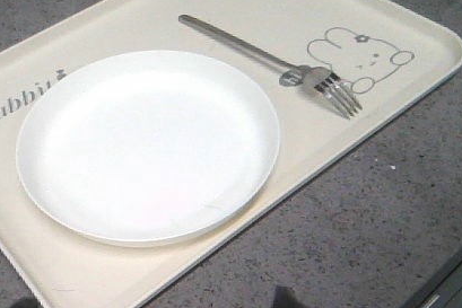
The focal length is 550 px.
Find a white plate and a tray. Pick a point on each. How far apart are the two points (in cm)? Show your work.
White plate: pixel (149, 146), depth ≈ 40.0 cm
Tray: pixel (304, 14), depth ≈ 48.2 cm
Difference across the image ≈ 18.1 cm
Depth difference = 48.2 - 40.0 = 8.2 cm
Total distance = √(difference across the image² + depth difference²) = √(18.1² + 8.2²) = 19.9 cm
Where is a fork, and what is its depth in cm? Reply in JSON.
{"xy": [320, 78], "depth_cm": 41.3}
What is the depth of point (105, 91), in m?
0.434
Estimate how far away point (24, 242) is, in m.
0.361
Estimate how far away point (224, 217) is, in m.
0.345
